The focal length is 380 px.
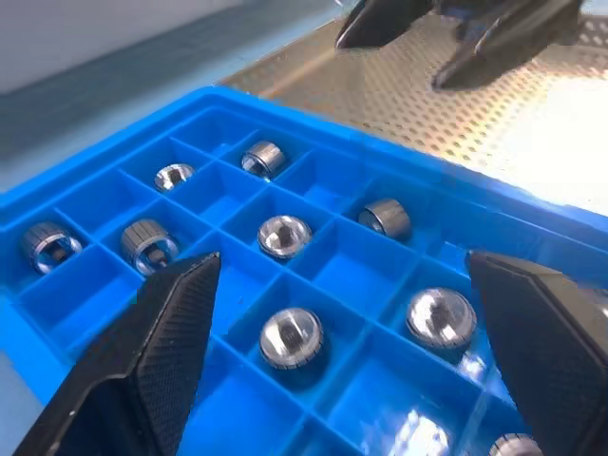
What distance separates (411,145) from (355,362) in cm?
23.3

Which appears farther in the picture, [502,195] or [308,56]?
[308,56]

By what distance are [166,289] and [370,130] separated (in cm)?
33.4

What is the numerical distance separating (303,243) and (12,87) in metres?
0.489

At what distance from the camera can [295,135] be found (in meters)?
0.293

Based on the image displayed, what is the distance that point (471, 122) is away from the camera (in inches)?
14.62

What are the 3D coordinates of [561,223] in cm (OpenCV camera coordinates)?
(14.1, -0.4, 20.2)

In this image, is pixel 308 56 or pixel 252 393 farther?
pixel 308 56

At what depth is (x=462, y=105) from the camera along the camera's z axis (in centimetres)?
39.4

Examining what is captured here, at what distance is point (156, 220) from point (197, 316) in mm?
193

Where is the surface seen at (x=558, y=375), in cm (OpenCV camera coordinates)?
(4.6, 2.6, 6.7)

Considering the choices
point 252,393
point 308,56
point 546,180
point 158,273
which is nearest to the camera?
point 158,273

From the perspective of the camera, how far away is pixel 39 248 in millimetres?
230

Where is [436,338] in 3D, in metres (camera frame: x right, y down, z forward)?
(0.067, 0.054, 0.187)

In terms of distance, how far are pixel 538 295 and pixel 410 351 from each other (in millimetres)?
112

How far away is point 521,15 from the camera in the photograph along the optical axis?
139 mm

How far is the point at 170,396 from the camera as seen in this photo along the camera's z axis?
0.070m

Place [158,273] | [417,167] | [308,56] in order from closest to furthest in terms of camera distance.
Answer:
1. [158,273]
2. [417,167]
3. [308,56]

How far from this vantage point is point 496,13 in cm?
14.5

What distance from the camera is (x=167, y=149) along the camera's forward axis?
307 millimetres

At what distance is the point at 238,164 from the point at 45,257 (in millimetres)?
150

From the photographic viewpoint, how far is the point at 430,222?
0.253m

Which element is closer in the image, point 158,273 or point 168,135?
point 158,273
